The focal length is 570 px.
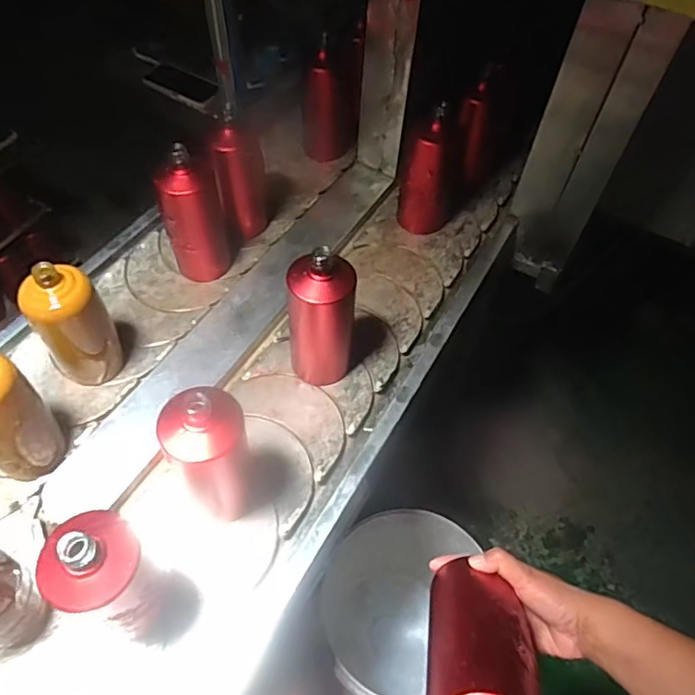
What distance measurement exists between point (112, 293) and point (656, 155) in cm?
103.4

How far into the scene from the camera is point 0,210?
138.7 centimetres

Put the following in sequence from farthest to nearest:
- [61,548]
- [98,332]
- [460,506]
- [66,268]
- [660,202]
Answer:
[460,506]
[660,202]
[98,332]
[66,268]
[61,548]

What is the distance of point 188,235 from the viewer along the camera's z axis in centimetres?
80.1

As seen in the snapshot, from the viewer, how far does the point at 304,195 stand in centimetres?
99.5

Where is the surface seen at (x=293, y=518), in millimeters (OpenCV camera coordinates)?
(-63, 199, 661)

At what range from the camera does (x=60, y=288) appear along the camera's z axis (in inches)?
25.65

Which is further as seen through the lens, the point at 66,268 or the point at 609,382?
the point at 609,382

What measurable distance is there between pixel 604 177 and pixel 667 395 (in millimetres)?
727

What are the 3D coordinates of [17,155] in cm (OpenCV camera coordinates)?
(-79.0, -46.0, 135.9)

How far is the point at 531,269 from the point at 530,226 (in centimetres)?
8.9

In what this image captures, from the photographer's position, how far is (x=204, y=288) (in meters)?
0.86

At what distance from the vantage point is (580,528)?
1323 mm

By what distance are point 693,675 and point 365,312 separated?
1.889 feet

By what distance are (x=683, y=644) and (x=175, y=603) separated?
474 mm

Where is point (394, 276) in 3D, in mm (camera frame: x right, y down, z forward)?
(74, -110, 889)

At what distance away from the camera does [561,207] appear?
0.90 metres

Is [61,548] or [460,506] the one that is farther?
[460,506]

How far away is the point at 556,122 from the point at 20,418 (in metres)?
0.79

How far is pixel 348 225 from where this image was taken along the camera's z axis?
949 millimetres

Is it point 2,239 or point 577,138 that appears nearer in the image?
point 577,138

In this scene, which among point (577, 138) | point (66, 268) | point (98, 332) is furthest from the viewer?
point (577, 138)

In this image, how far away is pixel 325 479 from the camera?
69.5 centimetres
